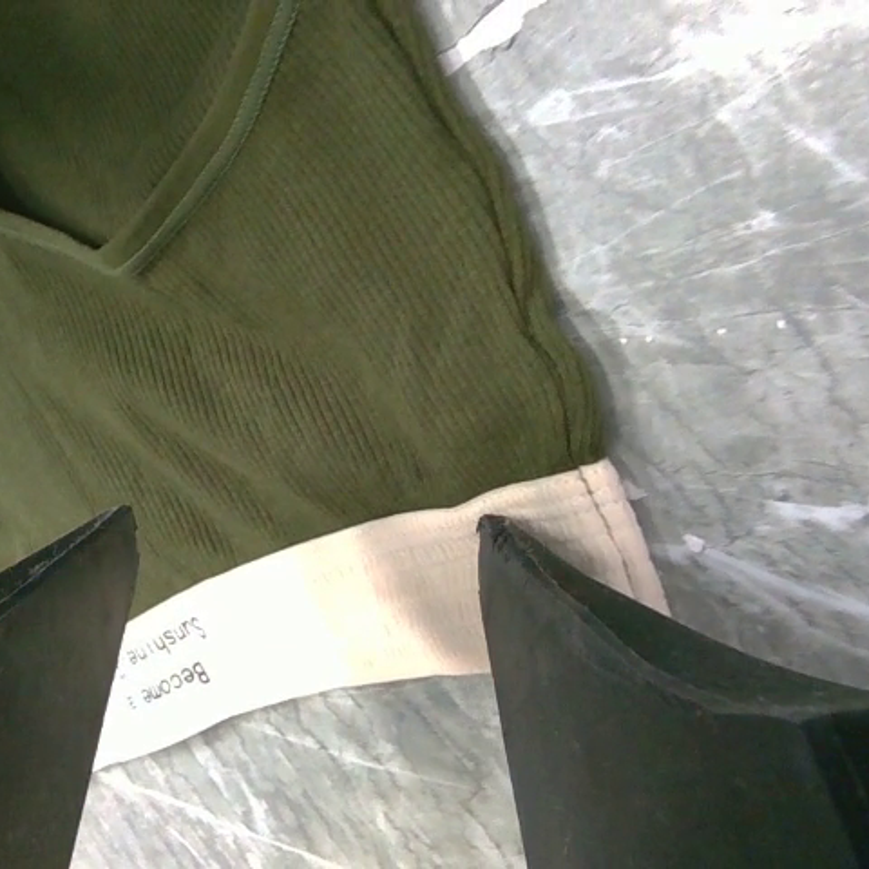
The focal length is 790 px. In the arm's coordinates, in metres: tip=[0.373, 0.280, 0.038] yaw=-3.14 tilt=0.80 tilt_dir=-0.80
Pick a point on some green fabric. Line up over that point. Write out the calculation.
Green fabric: pixel (176, 288)
Going straight down, the gripper lands at: (366, 492)
Error right in the image ≈ -0.051 m
Error up in the image ≈ 0.039 m
Image right, in the arm's axes = (cos(yaw), sin(yaw)) = (cos(-3.14), sin(-3.14)) = (-1.000, -0.002)
Image up, in the arm's axes = (-sin(yaw), cos(yaw)) = (0.002, -1.000)
Move = error right × image right + error up × image up = -0.051 × (-1.000, -0.002) + 0.039 × (0.002, -1.000) = (0.051, -0.039) m
Goal = tip + move = (0.373, 0.280) + (0.051, -0.039) = (0.424, 0.241) m
Distance to move = √(0.051² + (-0.039)²) = 0.064 m
Lined up already (within 0.02 m)? 0.064 ≥ 0.02, so no
